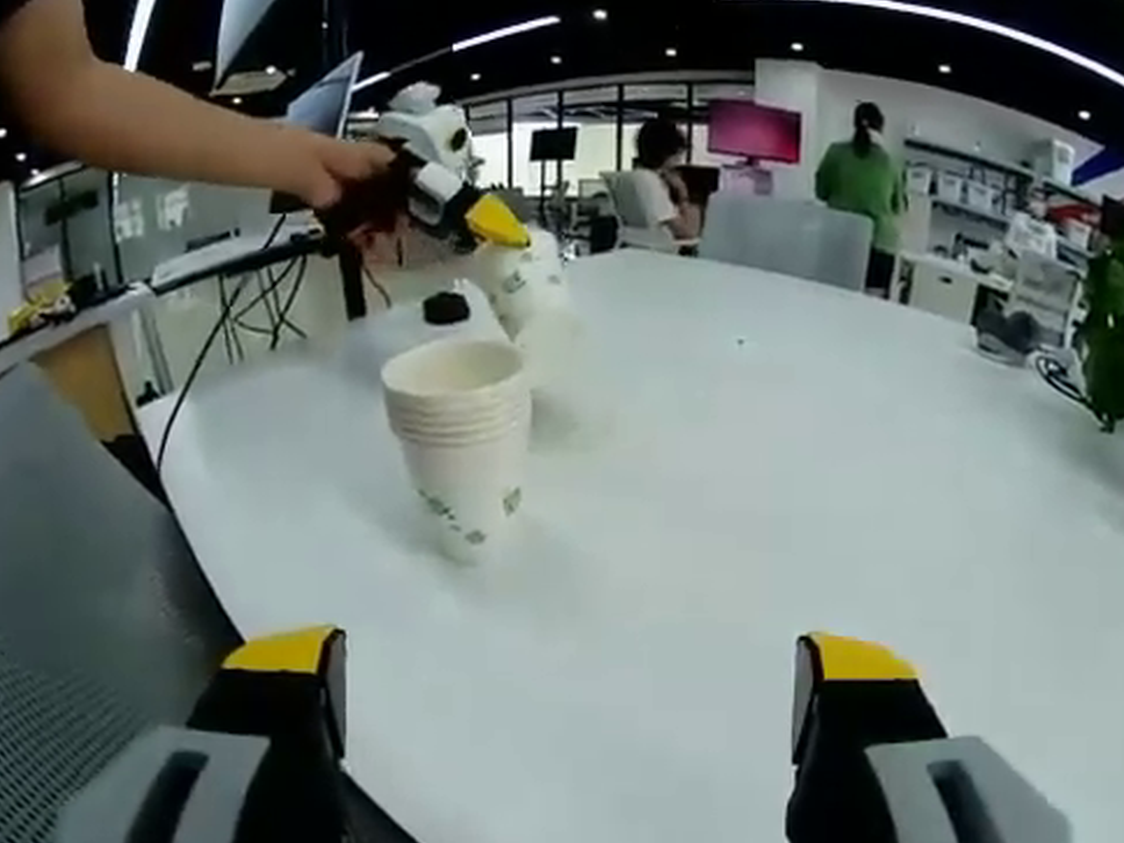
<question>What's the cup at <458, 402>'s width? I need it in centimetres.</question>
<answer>6.1 centimetres</answer>
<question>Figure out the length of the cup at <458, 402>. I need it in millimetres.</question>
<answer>116 millimetres</answer>
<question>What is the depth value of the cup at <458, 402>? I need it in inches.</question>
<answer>8.1 inches</answer>
